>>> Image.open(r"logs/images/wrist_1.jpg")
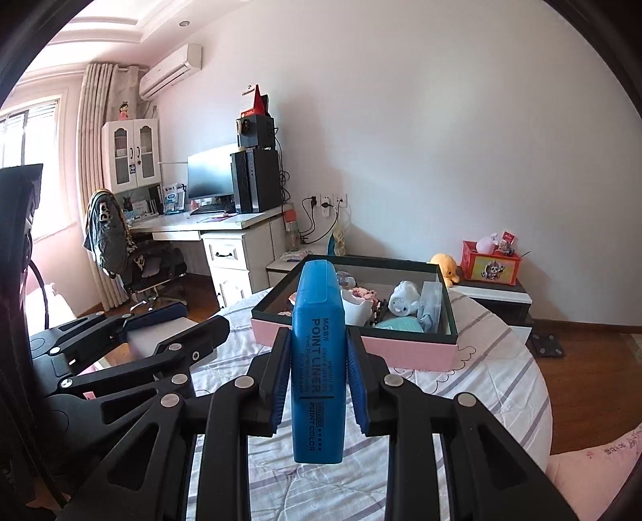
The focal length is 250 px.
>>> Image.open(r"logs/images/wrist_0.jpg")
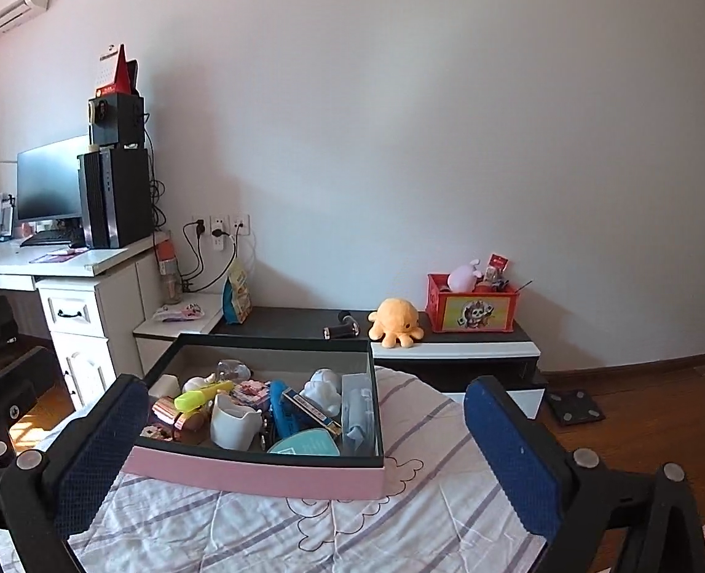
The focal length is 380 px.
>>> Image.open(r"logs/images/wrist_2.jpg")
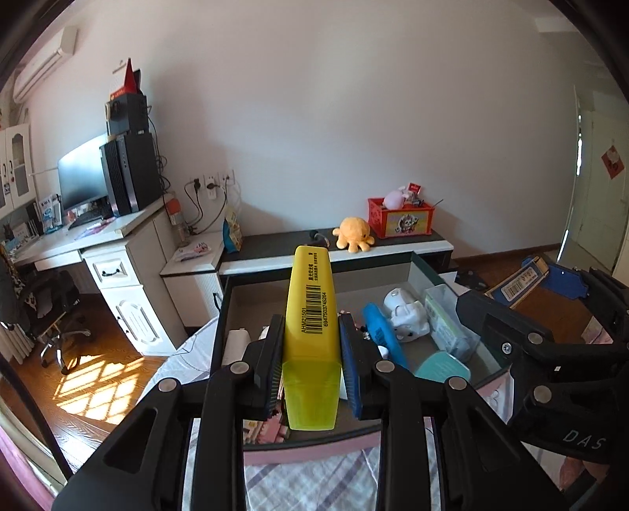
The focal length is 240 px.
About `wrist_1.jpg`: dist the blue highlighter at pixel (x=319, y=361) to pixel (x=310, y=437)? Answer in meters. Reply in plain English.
Estimated: 0.04 m.
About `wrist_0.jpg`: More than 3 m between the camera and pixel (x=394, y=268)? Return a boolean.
False
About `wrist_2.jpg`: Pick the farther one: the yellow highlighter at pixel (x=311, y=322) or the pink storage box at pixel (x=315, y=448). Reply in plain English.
The pink storage box, it's more distant.
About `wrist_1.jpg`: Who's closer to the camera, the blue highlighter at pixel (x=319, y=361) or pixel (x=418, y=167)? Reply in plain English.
The blue highlighter at pixel (x=319, y=361) is nearer the lens.
